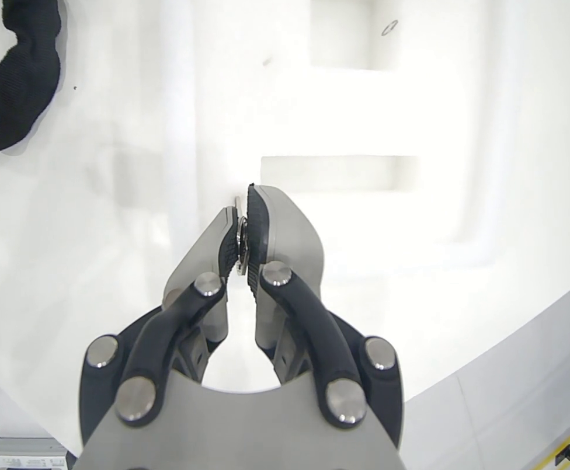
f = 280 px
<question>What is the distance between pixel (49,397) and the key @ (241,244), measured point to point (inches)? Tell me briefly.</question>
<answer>The distance is about 9 in.</answer>
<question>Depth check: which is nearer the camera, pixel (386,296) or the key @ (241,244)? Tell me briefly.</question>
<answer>The key @ (241,244).</answer>
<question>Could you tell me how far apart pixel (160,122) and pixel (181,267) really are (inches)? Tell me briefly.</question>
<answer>Around 5 in.</answer>
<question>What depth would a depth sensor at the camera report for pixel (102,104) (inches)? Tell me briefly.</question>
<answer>It's roughly 6 in from the lens.</answer>
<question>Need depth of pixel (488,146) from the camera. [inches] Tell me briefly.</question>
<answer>That's 8 in.</answer>
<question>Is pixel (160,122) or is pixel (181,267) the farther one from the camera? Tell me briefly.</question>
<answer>Probably pixel (160,122).</answer>
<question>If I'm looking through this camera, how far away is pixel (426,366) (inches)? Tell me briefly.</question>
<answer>It's roughly 12 in from the lens.</answer>
